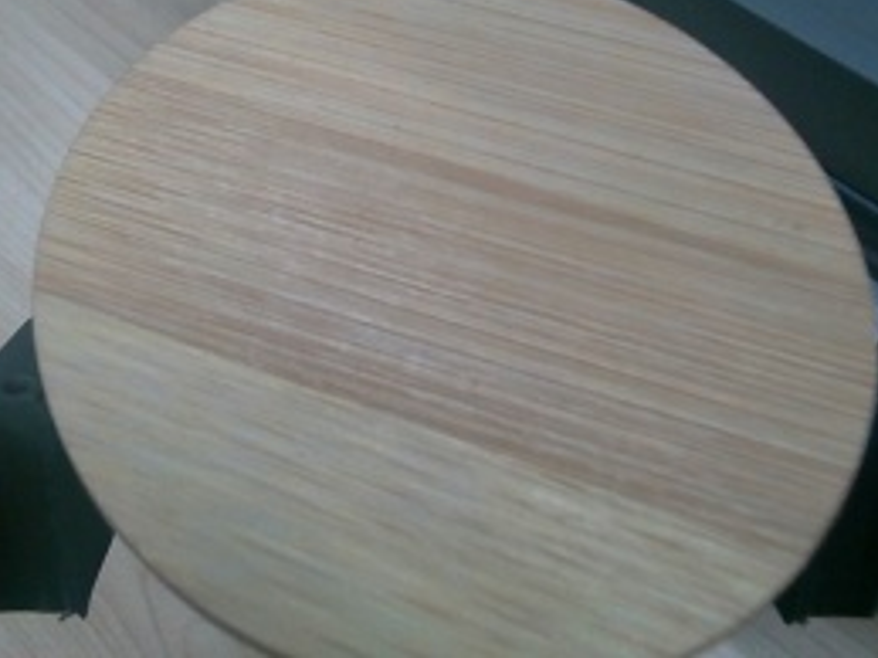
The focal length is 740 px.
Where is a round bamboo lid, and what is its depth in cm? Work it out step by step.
Pixel: (455, 306)
Opposite edges: (35, 306), (872, 306)
Size in the image = 872 - 35 = 837 px
True size ≈ 7.6 cm
Distance from the camera = focal length × true size / size in the image = 740 × 7.6 / 837 = 6.7 cm
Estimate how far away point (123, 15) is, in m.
0.298
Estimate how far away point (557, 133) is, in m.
0.074
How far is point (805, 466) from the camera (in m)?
0.060
